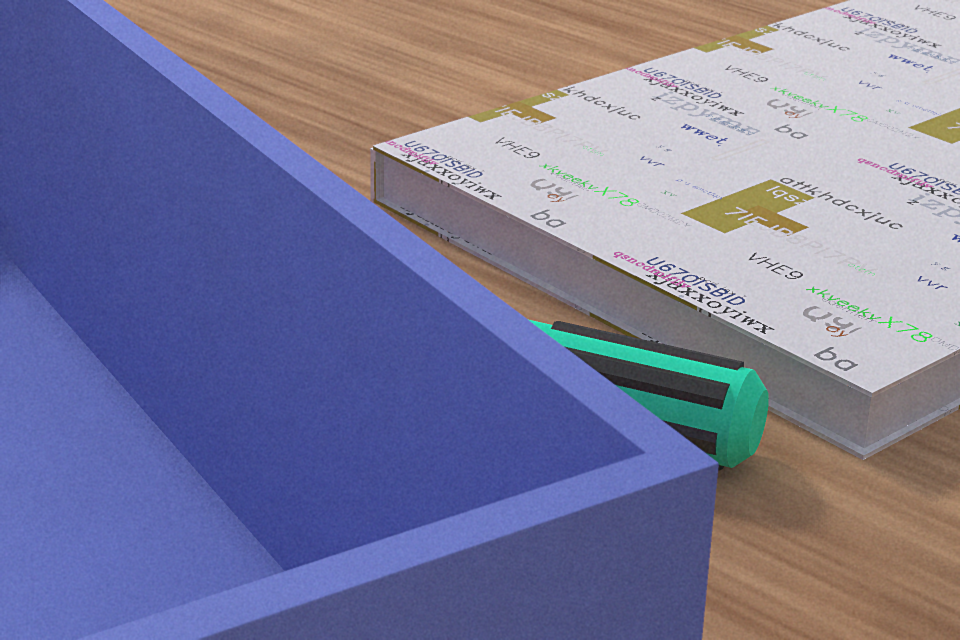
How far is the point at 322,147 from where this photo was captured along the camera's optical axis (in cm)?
46.5

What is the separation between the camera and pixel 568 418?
21.3 centimetres

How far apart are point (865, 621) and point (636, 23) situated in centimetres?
28.7

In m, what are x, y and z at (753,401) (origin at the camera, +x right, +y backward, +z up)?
(0.048, -0.329, -0.014)

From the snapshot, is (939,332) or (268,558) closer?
(268,558)

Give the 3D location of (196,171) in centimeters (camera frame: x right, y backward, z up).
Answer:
(-4.4, -29.5, 2.3)

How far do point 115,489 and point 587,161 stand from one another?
0.15m

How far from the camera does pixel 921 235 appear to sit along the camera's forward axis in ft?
1.29

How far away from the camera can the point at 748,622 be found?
0.30 metres

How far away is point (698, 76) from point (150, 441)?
19.7 cm

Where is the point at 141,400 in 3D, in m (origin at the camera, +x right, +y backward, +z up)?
(-0.062, -0.346, -0.015)

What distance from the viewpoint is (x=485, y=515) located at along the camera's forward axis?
0.623 ft

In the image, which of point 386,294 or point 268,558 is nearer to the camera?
point 386,294

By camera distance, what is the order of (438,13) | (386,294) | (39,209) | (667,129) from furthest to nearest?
(438,13) → (667,129) → (39,209) → (386,294)

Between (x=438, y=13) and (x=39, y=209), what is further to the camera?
(x=438, y=13)

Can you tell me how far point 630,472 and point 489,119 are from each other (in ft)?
0.84

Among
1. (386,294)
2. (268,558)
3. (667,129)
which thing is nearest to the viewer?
(386,294)

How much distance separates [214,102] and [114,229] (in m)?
0.06

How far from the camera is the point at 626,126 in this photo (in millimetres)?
443

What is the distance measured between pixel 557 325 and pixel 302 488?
7.5 cm

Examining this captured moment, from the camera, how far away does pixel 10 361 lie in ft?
1.19

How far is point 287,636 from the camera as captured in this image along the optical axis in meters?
0.18

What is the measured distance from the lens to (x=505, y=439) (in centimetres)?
22.8
